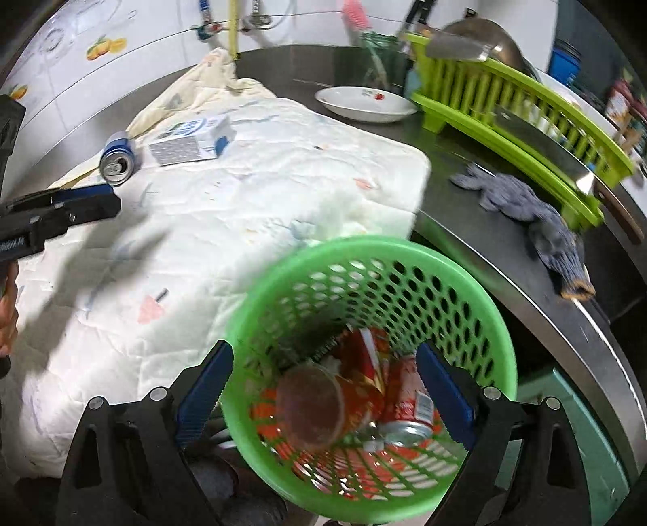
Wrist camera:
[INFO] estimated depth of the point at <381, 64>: 0.445 m.
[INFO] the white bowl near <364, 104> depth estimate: 0.408 m.
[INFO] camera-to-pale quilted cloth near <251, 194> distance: 0.230 m.
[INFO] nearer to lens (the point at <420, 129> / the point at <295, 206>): The point at <295, 206>.
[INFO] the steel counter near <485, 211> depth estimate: 0.247 m.
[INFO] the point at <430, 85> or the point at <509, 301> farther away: The point at <430, 85>.
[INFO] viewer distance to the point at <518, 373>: 0.254 m.
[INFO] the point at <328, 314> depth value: 0.330 m.
